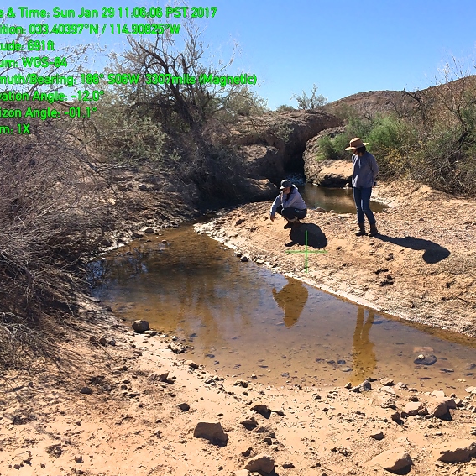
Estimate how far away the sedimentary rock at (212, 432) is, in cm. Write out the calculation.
Edges: (194, 427), (228, 439)
True span ≈ 26.8 cm
Apparent span = sqrt((228 - 194)^2 + (439 - 427)^2) = 36 px
Focal length ≈ 560 px
Depth = focal length * true span / apparent span = 560 * 26.8 / 36 = 416.9 cm
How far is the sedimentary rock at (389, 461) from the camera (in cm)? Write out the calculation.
Edges: (370, 461), (412, 461)
True span ≈ 28.4 cm
Apparent span = 412 - 370 = 42 px
Depth = focal length * true span / apparent span = 560 * 28.4 / 42 = 378.7 cm
